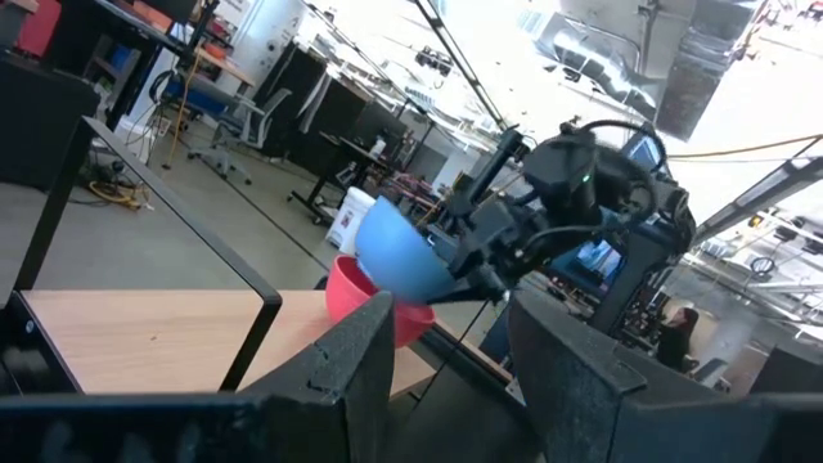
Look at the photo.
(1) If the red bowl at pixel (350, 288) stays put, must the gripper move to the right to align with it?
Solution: nope
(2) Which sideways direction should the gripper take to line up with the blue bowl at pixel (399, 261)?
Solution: left
